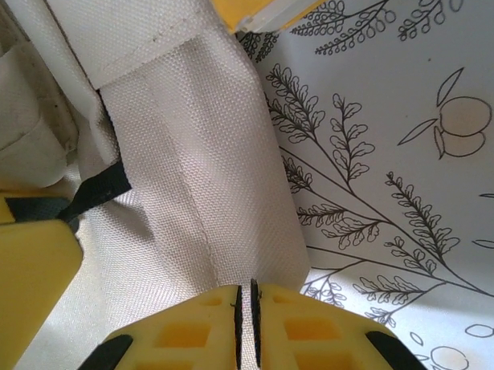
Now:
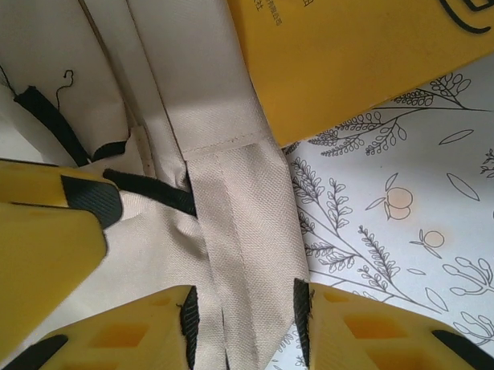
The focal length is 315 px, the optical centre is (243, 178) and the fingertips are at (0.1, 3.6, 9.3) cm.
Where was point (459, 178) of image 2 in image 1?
out of view
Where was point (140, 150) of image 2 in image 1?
[34, 82]
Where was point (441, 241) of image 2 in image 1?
out of view
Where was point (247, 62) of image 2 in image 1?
out of view
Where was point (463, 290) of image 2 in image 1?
out of view
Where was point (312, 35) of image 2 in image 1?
out of view
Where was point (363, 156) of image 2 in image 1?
[394, 43]
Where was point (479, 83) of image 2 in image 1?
out of view
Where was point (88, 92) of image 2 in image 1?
out of view
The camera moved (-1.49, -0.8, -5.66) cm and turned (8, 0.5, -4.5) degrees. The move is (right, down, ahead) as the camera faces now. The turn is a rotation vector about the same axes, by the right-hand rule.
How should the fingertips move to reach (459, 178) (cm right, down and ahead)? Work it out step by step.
In image 1: out of view, so can't triangulate
Estimated depth ≈ 11.4 cm
Right of the camera ≈ 8.0 cm
Down from the camera ≈ 0.0 cm
From the fingertips = (right, down, depth) − fingertips = (8.0, 0.0, 11.4) − (0.1, 3.6, 9.3) = (7.9, -3.6, 2.1) cm
Is that point where the fingertips would close? no
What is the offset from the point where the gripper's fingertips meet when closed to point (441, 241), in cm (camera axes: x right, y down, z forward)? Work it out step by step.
In image 1: out of view, so can't triangulate
Estimated depth ≈ 12.1 cm
Right of the camera = (x − centre x) × depth ÷ focal length = (441 − 243) × 12.1 ÷ 315 = 7.6 cm
Down from the camera = (y − centre y) × depth ÷ focal length = (241 − 178) × 12.1 ÷ 315 = 2.4 cm
From the fingertips = (right, down, depth) − fingertips = (7.6, 2.4, 12.1) − (0.1, 3.6, 9.3) = (7.5, -1.2, 2.8) cm
Is that point where the fingertips would close? no
